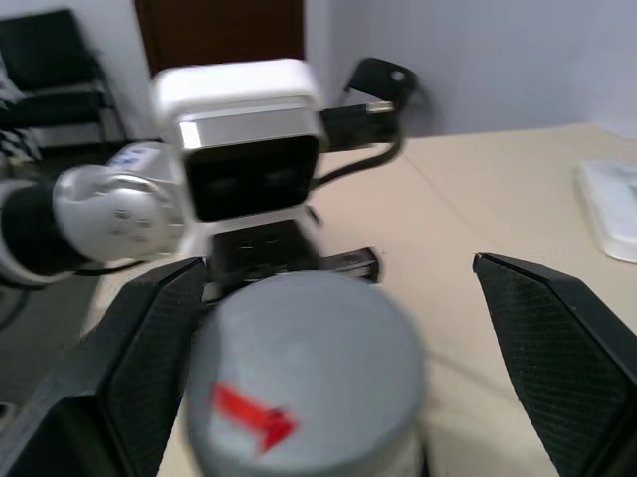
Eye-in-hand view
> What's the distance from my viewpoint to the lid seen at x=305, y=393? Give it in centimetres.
Depth: 7.3cm.
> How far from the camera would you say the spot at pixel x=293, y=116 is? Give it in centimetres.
About 11.6cm from the camera.
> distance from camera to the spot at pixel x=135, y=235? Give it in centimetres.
It's about 21.9cm away.
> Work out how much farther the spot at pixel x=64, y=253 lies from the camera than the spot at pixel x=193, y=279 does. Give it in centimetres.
14.2cm behind.
